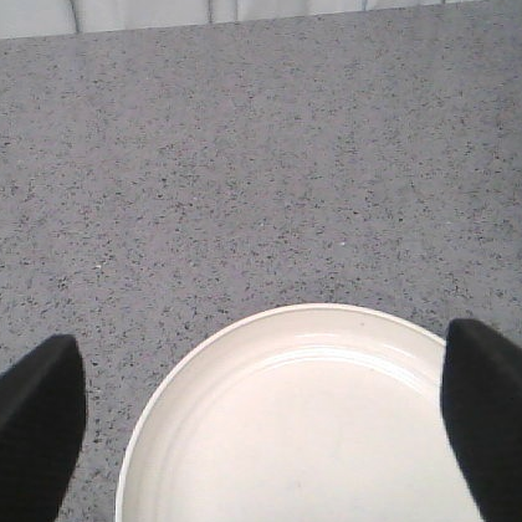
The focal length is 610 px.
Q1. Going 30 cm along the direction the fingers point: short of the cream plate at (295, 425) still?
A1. No

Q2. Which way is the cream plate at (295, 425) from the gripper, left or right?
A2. Right

